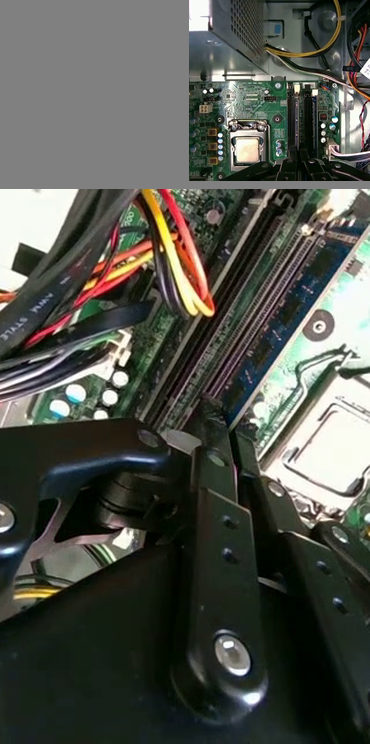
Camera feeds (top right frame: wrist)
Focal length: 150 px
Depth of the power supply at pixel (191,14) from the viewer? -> 53 mm
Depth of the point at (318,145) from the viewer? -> 181 mm
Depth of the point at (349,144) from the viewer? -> 196 mm
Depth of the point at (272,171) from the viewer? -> 100 mm
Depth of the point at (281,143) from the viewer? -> 190 mm
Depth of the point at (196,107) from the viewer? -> 200 mm
